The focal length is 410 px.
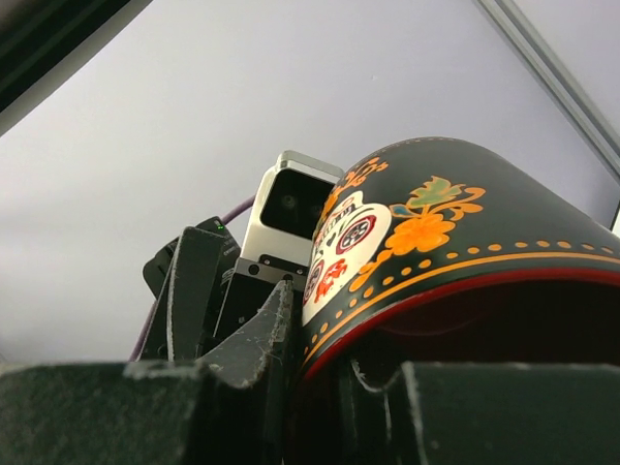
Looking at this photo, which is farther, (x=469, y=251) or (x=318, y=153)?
(x=318, y=153)

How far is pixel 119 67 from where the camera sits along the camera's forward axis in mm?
695

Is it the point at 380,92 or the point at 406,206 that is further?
the point at 380,92

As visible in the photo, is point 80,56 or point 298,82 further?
point 80,56

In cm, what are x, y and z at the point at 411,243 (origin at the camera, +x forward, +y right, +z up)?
(9.1, 2.3, -0.2)

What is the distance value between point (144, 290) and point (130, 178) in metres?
0.197

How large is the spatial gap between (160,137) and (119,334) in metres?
0.351

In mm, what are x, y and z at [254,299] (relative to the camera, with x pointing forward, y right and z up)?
(221, -30, -36)

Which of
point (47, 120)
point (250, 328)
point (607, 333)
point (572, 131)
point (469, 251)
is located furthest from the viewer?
point (47, 120)

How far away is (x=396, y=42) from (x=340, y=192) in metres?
0.611

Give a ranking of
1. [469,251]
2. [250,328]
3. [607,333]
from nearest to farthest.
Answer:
[469,251]
[250,328]
[607,333]

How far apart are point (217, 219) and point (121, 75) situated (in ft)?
1.704

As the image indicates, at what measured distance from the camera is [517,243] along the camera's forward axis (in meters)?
0.079

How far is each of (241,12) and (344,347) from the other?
72.1cm

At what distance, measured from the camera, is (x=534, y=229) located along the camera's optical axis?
0.272 ft

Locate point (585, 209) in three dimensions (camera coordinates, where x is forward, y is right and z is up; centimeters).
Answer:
(65.7, 45.5, 3.8)

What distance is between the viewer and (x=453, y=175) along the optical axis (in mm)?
115

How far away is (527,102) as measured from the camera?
0.655 meters

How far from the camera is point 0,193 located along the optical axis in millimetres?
712

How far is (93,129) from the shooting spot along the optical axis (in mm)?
702

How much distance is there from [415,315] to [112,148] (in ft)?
2.247

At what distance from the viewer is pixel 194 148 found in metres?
0.693

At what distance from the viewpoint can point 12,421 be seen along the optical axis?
1.24 inches
